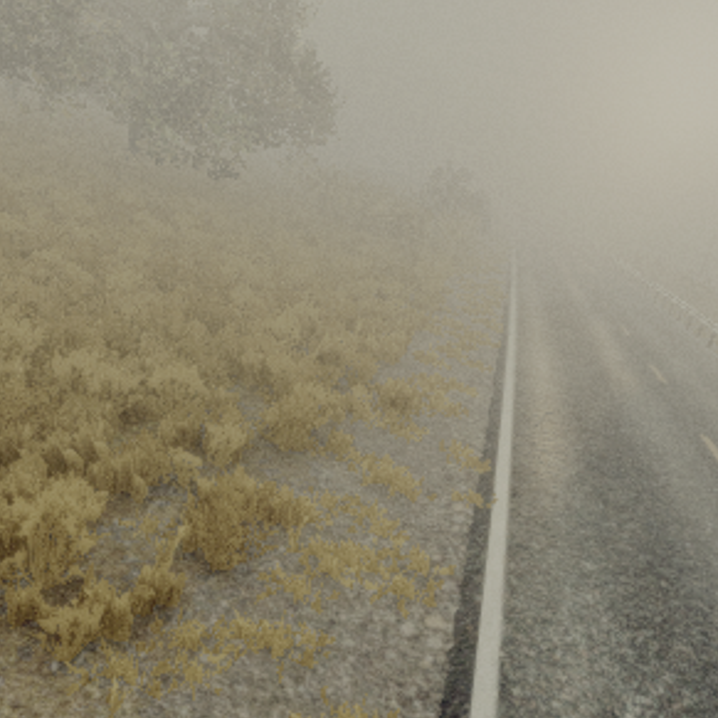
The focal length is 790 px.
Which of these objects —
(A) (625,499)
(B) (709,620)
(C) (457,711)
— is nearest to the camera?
(C) (457,711)

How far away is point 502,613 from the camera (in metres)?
6.28

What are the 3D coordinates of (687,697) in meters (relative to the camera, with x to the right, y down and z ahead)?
(2.48, 2.55, 5.63)

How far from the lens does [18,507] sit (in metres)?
5.26

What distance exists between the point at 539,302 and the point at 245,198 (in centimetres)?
1090

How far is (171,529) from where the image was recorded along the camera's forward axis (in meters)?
6.57

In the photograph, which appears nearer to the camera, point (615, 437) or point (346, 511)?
point (346, 511)

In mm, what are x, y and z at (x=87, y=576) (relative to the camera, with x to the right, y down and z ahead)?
(-1690, 1390, 5190)

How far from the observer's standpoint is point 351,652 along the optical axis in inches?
220

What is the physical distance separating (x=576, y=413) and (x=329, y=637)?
8.17m

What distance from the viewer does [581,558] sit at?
7.52 metres

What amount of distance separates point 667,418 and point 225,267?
8.63 metres

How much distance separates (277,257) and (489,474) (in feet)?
34.8

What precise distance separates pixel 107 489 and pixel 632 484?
652 centimetres

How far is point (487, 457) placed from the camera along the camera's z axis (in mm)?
9996

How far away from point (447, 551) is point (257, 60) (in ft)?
69.1

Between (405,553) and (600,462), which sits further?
(600,462)

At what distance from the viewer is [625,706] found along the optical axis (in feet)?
17.6

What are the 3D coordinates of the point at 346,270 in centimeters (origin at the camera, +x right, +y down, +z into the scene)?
(-18, -201, 1833)

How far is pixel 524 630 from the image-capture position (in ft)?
20.0

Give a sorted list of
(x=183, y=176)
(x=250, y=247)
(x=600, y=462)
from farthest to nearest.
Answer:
(x=183, y=176) → (x=250, y=247) → (x=600, y=462)

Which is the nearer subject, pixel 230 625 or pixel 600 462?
pixel 230 625
